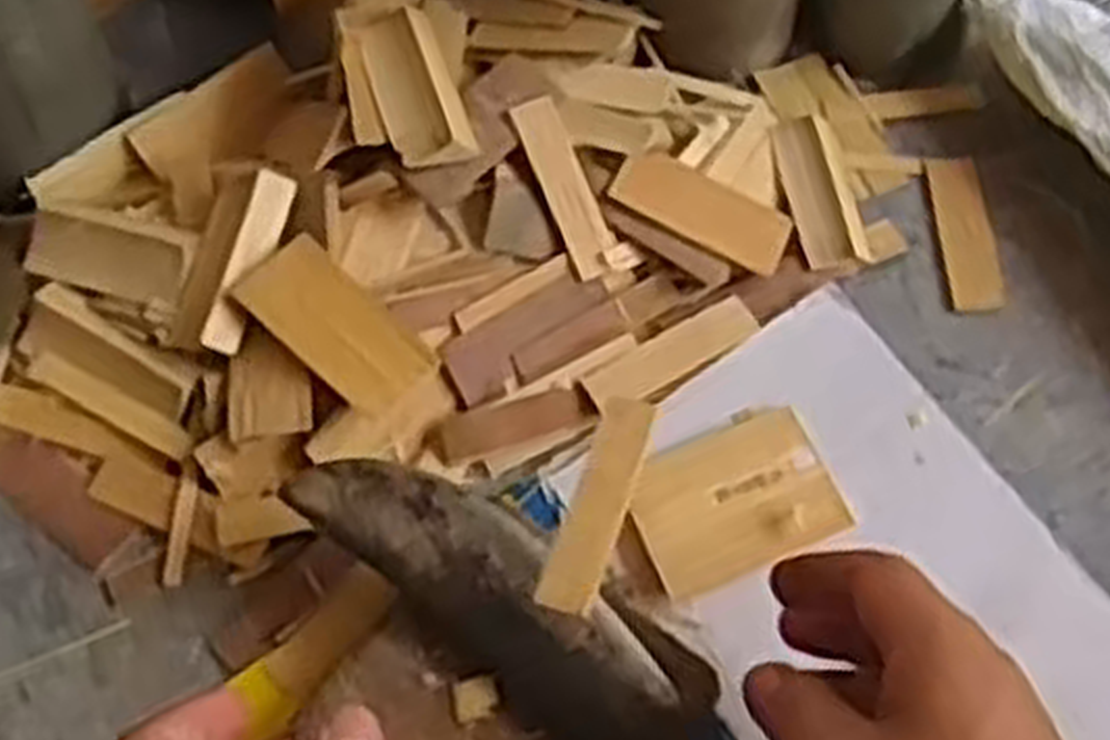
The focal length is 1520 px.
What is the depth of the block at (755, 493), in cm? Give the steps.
Opposite edges: (639, 545), (825, 461)
Physical size ≈ 7.5 cm
Size in the image = sqrt((825 - 639)^2 + (545 - 461)^2) = 204 px
Depth = focal length * physical size / size in the image = 1520 * 7.5 / 204 = 55.9 cm
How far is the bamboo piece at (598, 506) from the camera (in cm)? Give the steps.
Opposite edges: (635, 398), (563, 614)
Physical size ≈ 7.5 cm
Size in the image = sqrt((635 - 563)^2 + (614 - 398)^2) = 228 px
Depth = focal length * physical size / size in the image = 1520 * 7.5 / 228 = 50.0 cm
